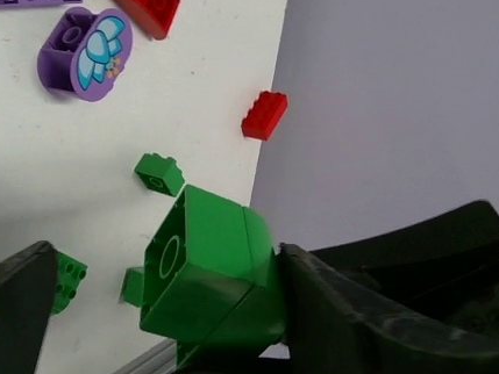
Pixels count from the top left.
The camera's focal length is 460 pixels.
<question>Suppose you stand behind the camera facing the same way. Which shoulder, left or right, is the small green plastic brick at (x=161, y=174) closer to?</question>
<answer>left</answer>
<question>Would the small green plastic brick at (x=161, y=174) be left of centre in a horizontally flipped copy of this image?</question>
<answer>no</answer>
